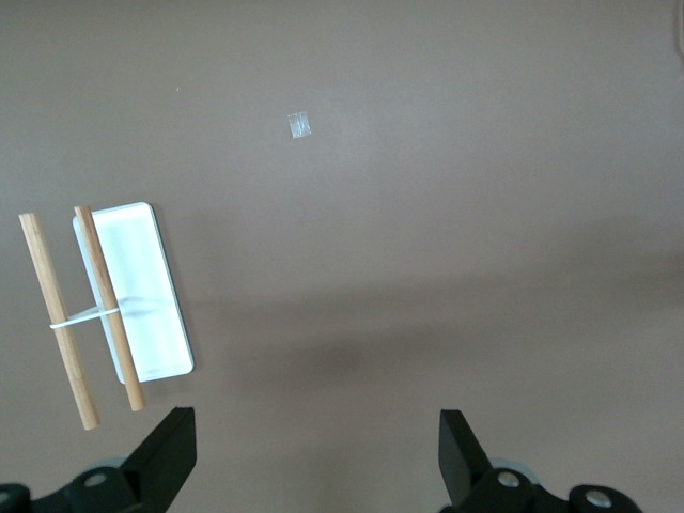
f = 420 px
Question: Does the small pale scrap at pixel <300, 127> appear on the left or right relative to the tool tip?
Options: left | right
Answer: left

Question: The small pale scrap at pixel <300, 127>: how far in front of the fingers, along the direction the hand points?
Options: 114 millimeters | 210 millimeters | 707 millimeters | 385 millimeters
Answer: 385 millimeters

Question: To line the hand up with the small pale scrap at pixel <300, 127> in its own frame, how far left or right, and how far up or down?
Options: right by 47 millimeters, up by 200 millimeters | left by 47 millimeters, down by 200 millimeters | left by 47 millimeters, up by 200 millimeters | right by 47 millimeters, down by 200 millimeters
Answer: left by 47 millimeters, up by 200 millimeters

